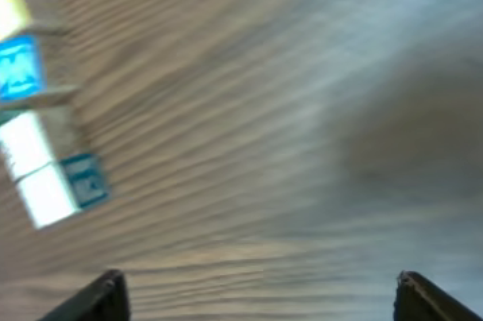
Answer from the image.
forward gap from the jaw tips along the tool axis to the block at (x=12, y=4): 160 millimetres
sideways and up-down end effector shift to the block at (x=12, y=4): 128 millimetres left, 40 millimetres up
